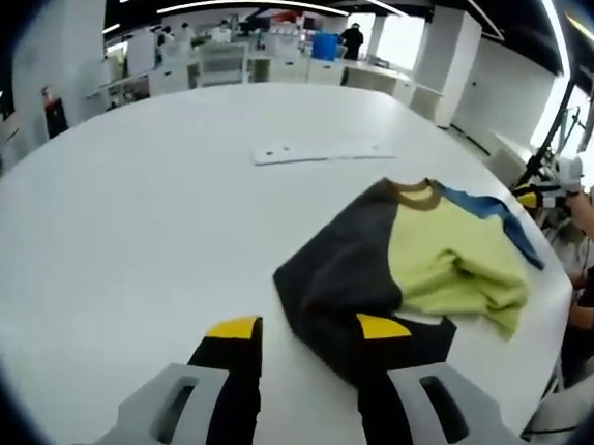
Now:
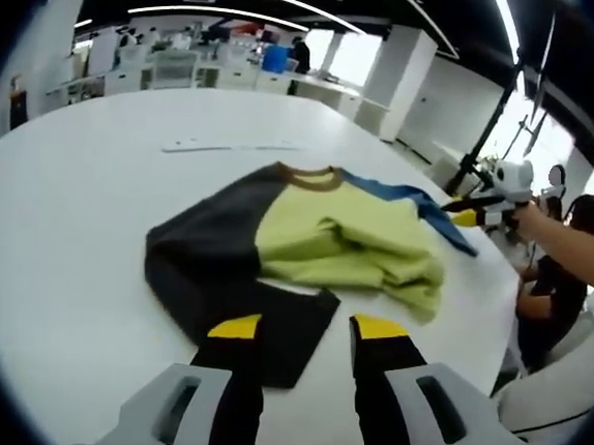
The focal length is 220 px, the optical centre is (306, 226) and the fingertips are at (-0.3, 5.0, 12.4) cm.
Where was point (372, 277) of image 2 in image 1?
[479, 304]
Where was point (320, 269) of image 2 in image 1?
[443, 300]
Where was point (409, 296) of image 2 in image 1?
[501, 318]
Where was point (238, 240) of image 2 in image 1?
[377, 277]
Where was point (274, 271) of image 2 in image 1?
[410, 305]
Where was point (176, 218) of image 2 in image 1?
[306, 255]
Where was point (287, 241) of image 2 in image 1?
[421, 277]
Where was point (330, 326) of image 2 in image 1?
[449, 351]
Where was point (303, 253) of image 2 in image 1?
[430, 285]
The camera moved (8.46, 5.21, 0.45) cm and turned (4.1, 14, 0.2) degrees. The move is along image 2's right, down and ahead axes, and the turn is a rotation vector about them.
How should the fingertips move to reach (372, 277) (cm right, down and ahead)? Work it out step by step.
Same point in image 1: (479, 304)
Lens distortion: too large to triangulate
Depth ≈ 22.0 cm
Right of the camera ≈ 6.9 cm
Down from the camera ≈ 5.4 cm
From the fingertips = (right, down, depth) - fingertips = (6.9, 5.4, 22.0) - (-0.3, 5.0, 12.4) = (7.2, 0.4, 9.6) cm
Between the fingers? no
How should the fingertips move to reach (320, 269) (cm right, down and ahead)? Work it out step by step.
Same point in image 1: (443, 300)
Lens distortion: too large to triangulate
Depth ≈ 21.8 cm
Right of the camera ≈ 1.3 cm
Down from the camera ≈ 4.4 cm
From the fingertips = (right, down, depth) - fingertips = (1.3, 4.4, 21.8) - (-0.3, 5.0, 12.4) = (1.6, -0.6, 9.4) cm
Between the fingers? no
